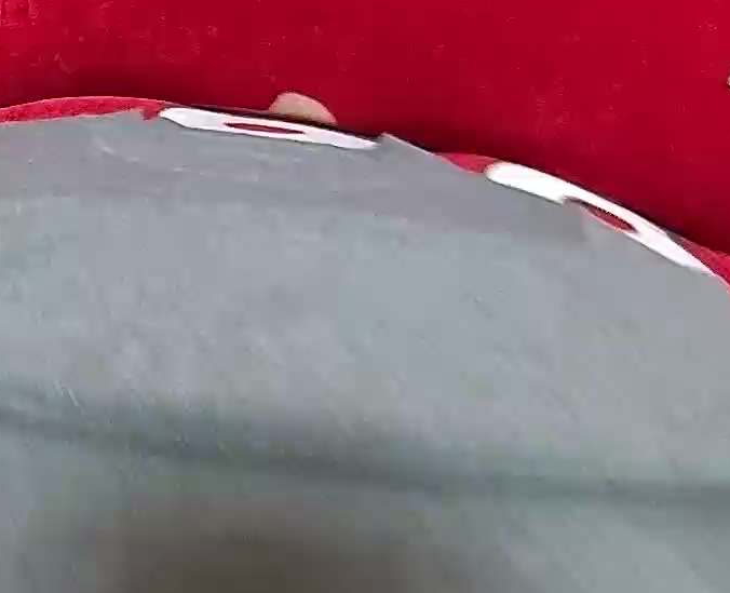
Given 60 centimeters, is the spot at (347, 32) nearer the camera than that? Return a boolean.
True

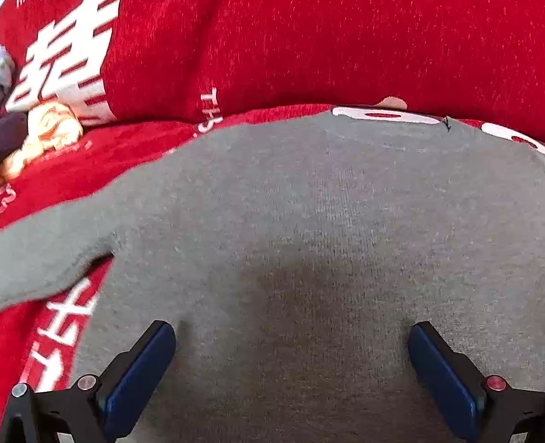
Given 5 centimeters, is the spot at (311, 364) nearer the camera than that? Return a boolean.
False

